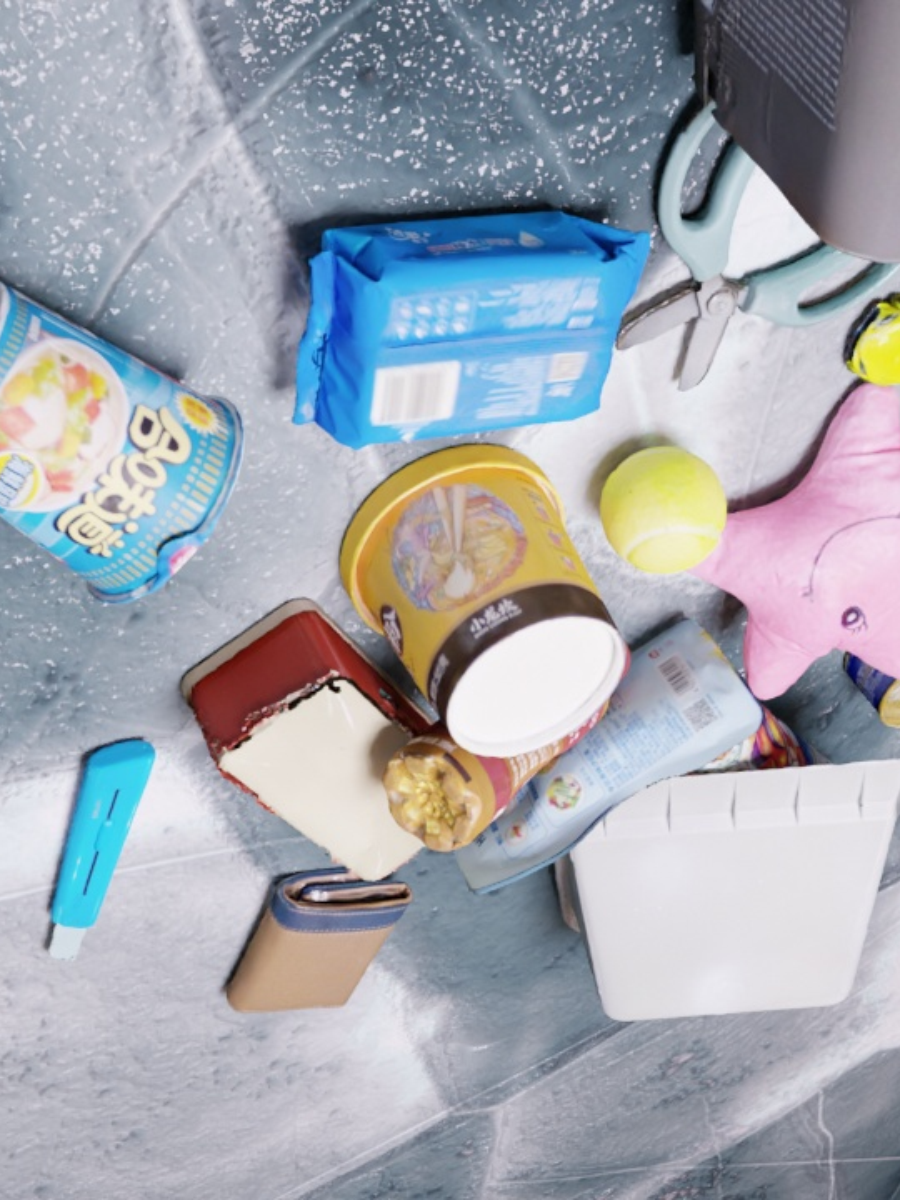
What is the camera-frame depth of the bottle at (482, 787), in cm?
81.2
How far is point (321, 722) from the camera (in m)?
0.772
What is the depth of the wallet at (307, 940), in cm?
96.4
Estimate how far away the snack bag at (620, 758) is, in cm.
87.2
